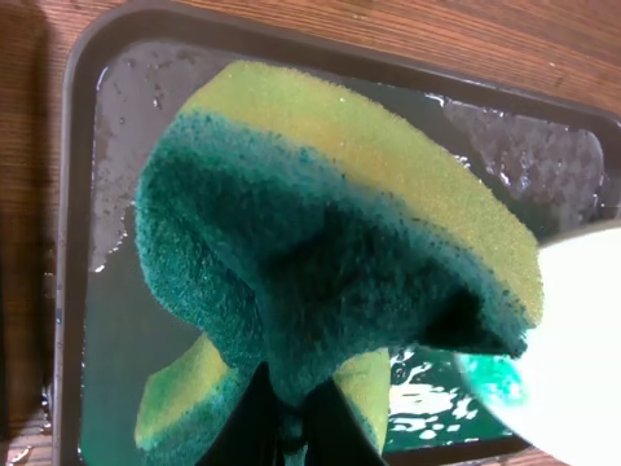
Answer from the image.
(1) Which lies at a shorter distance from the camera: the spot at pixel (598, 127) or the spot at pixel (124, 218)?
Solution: The spot at pixel (124, 218)
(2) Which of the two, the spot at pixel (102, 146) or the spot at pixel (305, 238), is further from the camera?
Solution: The spot at pixel (102, 146)
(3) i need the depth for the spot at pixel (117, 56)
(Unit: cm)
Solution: About 20.9 cm
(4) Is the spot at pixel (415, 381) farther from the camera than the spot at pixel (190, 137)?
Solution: Yep
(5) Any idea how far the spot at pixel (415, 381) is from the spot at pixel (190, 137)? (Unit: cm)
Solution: About 30.7 cm
